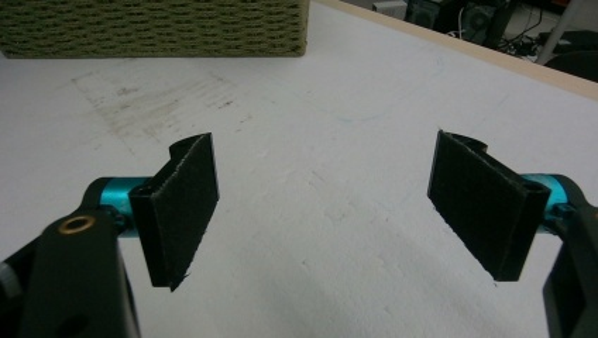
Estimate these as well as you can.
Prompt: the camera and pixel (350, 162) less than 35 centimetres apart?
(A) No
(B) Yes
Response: B

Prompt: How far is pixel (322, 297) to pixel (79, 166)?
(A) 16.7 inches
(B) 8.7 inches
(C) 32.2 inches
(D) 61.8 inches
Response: B

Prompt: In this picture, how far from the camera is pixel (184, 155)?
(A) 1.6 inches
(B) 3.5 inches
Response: B

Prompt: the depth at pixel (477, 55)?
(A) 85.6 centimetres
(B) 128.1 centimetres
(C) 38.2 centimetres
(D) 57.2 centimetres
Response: C

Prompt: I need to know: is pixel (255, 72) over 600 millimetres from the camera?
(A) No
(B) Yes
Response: A

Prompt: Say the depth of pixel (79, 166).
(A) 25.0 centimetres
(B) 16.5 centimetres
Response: A

